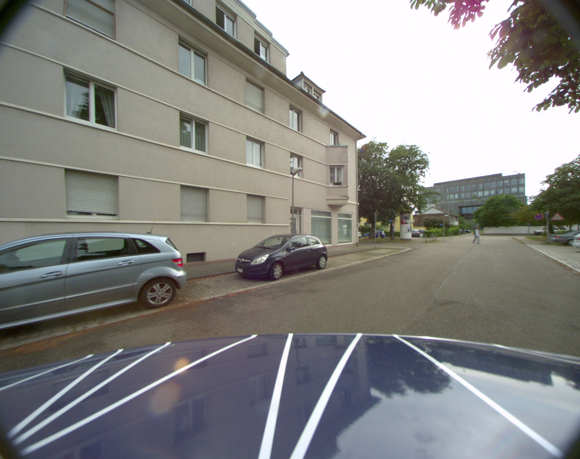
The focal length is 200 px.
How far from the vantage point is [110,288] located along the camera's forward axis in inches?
144

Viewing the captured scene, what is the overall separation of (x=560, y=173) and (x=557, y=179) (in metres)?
0.65

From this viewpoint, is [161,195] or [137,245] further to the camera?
[161,195]

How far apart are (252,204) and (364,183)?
19039 millimetres

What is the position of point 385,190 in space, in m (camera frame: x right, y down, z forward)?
(11.56, -5.05, 24.98)

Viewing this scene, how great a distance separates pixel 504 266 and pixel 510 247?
14.2 metres

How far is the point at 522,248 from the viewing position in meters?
17.8

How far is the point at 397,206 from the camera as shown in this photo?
95.6 ft

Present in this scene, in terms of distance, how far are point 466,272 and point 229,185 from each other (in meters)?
10.7

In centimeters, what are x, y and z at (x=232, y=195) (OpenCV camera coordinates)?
(-280, -172, 978)

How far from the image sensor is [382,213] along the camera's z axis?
28.2 meters

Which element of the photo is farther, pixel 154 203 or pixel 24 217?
pixel 154 203

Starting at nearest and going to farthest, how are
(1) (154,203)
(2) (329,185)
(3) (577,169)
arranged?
1. (1) (154,203)
2. (2) (329,185)
3. (3) (577,169)

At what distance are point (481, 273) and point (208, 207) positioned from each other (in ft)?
37.8

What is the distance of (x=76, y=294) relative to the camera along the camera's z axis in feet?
11.1

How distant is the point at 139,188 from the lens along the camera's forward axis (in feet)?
23.7

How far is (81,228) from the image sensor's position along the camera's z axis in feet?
20.4

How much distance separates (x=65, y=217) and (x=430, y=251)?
19862 mm

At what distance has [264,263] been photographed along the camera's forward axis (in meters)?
6.34

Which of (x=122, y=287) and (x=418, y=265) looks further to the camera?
(x=418, y=265)

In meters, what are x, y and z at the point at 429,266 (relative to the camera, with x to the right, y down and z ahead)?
(6.39, 1.61, 9.42)

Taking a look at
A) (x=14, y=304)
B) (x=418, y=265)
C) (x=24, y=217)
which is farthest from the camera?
(x=418, y=265)

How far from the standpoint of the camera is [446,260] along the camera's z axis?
442 inches
